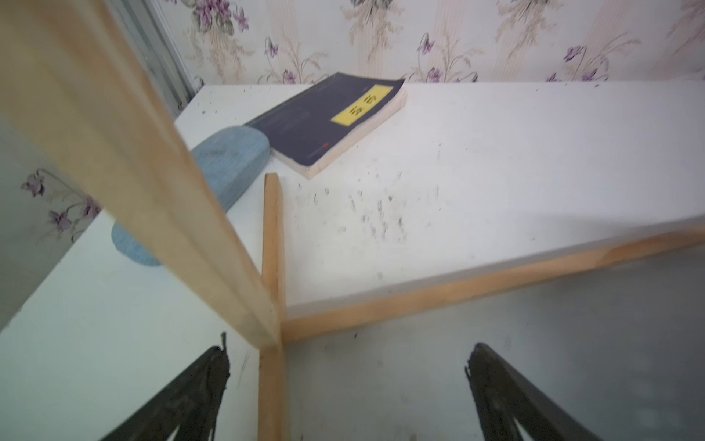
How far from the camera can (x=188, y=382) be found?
7.4 centimetres

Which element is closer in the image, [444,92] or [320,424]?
[320,424]

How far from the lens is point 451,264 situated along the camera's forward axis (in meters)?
0.197

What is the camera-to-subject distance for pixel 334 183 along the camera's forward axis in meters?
0.257

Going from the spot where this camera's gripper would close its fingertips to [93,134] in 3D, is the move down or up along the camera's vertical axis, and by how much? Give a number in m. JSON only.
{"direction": "up", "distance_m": 0.064}

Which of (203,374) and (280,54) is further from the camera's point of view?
(280,54)

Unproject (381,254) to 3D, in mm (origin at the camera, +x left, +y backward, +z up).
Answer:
(-28, -204, -29)

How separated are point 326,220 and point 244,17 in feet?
1.016

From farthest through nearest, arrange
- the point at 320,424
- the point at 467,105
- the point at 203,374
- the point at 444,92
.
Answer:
the point at 444,92
the point at 467,105
the point at 320,424
the point at 203,374

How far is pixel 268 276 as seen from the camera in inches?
6.85

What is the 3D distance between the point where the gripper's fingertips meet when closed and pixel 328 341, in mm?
75

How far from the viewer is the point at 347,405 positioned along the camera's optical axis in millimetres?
144

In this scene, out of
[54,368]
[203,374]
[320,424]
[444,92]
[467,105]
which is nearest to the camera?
[203,374]

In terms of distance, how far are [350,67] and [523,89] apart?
9.95 inches

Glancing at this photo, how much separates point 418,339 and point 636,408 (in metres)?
0.121

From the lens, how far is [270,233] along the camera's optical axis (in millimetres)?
195

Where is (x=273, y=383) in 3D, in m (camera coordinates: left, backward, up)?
(0.041, -0.135, -0.085)

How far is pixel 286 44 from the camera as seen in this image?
14.28 inches

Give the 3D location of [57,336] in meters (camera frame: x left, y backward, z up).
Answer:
(0.206, -0.174, -0.079)

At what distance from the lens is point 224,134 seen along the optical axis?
0.263 meters

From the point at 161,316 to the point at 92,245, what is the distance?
0.110 meters

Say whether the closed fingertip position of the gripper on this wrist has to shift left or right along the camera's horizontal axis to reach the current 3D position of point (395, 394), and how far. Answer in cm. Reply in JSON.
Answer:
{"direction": "right", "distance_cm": 2.8}

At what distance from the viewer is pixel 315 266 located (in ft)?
0.657

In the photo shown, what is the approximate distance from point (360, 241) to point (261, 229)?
0.089m

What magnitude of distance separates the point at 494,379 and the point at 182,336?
0.187 m

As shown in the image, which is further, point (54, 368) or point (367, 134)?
point (367, 134)

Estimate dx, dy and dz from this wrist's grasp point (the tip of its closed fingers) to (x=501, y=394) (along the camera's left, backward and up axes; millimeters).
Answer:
(-47, 19, -1)
